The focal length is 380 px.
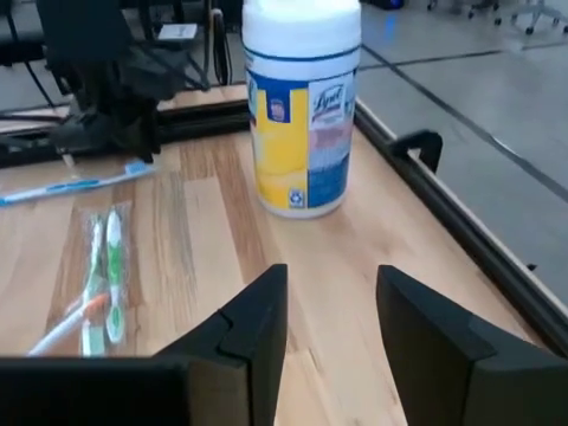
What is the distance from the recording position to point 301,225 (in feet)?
1.393

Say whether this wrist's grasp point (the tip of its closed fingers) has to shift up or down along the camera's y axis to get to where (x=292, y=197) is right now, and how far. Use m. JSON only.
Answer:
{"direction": "up", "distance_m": 0.036}

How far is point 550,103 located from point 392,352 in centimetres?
308.2

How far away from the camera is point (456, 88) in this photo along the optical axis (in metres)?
2.718

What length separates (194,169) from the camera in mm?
513

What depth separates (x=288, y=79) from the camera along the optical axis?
327 millimetres

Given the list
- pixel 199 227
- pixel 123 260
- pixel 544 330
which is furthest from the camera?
pixel 199 227

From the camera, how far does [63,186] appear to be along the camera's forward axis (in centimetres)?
48.6

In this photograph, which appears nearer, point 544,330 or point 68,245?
point 544,330

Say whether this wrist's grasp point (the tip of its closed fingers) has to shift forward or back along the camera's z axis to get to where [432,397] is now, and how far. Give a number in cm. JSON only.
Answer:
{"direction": "back", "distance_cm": 3.9}

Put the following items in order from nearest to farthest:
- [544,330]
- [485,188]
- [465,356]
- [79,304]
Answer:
[465,356]
[544,330]
[79,304]
[485,188]

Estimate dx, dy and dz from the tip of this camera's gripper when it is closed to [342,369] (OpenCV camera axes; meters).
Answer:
(0.032, 0.104, 0.189)

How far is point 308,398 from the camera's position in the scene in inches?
11.12

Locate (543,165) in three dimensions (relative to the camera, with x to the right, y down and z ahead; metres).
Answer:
(1.372, -0.253, 1.976)

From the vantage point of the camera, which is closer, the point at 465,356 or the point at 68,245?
the point at 465,356

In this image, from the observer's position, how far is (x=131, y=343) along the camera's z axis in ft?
1.049

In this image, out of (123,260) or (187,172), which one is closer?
(123,260)

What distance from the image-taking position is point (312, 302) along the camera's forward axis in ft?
1.138

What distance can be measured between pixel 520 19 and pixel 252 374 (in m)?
5.036

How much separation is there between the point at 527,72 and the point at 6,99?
3.690 m

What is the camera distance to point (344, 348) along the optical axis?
12.25 inches

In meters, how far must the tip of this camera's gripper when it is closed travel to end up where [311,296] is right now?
0.251

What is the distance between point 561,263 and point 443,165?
0.746 metres

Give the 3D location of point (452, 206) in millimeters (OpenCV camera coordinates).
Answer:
(186, -7, 417)

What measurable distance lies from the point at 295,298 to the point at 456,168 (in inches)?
73.71

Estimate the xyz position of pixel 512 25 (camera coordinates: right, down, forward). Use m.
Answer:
(2.305, -1.888, 3.776)

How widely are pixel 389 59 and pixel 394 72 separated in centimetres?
28.6
